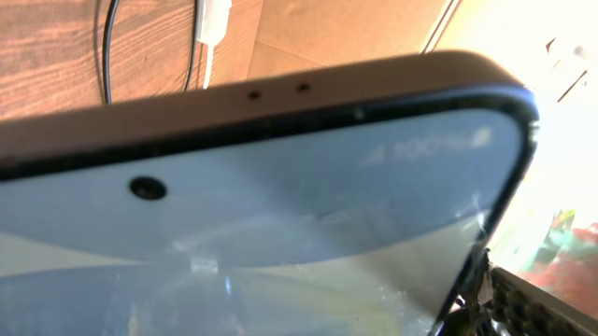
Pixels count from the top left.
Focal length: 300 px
Query: From where this photo was taken, how far away is the point at (445,16)?
Result: about 730 millimetres
Query: Estimate the distance that separates the point at (563,252) and the point at (553,248).
Result: about 45 millimetres
Query: Depth check: is the point at (553,248) in front of the point at (576,49) from the camera's point of view?
Result: no
